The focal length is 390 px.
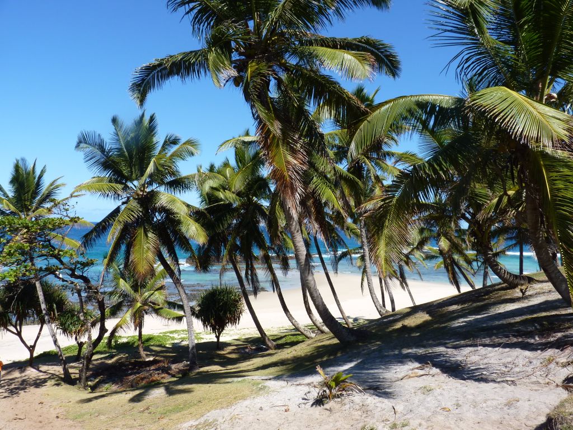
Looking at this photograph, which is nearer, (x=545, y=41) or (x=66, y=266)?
(x=545, y=41)

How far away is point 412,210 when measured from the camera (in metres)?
7.57

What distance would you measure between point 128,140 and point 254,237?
5703mm

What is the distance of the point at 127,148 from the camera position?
13.0 meters

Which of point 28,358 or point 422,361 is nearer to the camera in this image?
point 422,361

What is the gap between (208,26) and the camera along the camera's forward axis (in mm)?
9609

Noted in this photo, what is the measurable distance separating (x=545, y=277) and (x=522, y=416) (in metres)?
9.05

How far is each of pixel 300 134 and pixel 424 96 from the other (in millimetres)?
3343

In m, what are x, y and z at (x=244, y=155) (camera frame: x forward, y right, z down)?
(16.86, -1.82, -2.56)

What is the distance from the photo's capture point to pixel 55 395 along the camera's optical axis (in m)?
11.3

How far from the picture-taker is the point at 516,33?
256 inches

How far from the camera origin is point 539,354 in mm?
6160

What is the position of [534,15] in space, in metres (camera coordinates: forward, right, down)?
(6.04, 3.82, -3.07)

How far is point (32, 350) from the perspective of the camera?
14.5 m

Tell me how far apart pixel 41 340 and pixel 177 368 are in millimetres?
14157

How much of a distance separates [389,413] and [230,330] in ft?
64.2

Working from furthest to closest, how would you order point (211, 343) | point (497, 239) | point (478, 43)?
point (497, 239) > point (211, 343) > point (478, 43)

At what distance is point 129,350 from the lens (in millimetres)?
19203

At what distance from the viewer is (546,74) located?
6098 millimetres

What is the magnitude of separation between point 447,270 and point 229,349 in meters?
12.9

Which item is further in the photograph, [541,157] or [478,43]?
[478,43]

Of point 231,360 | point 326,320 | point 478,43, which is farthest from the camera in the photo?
point 231,360

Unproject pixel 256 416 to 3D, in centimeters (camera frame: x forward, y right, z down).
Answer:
(638, -49, 327)
